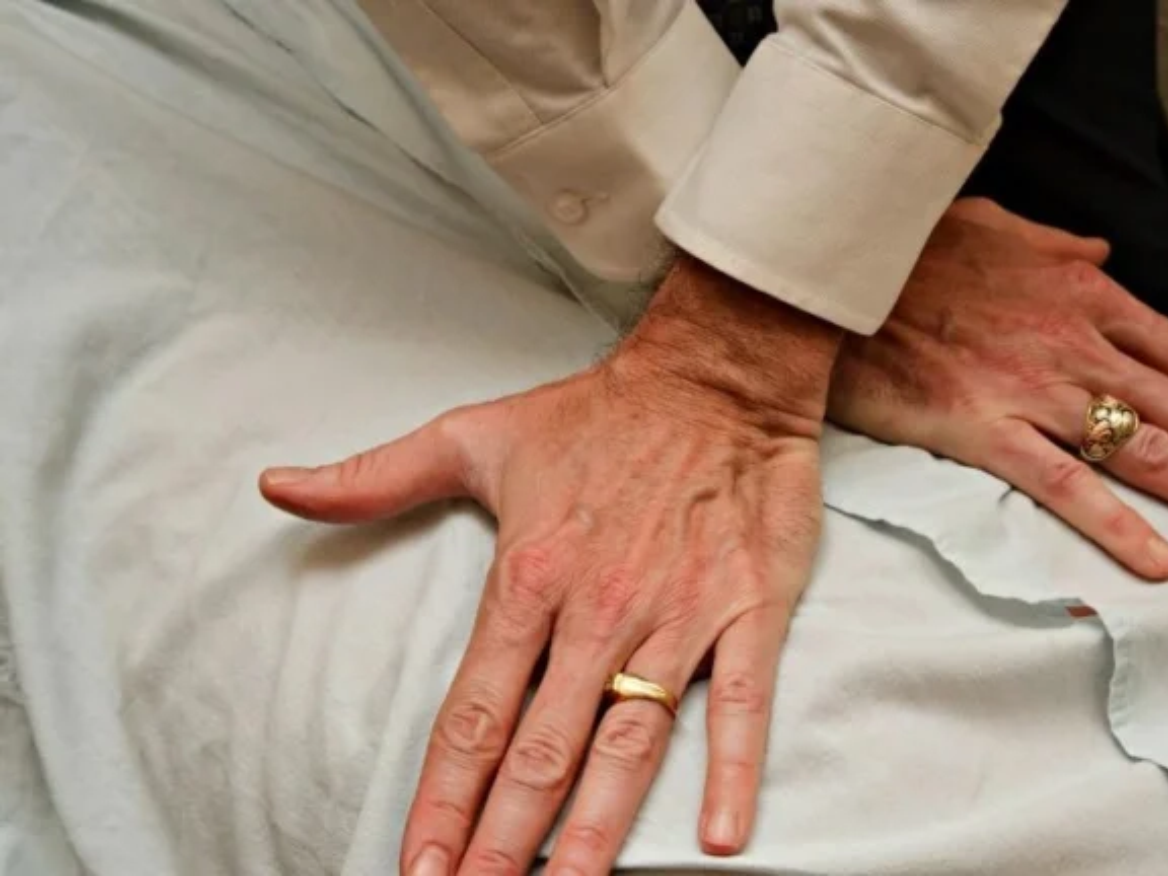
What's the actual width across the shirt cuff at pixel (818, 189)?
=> Probably around 8.8 centimeters.
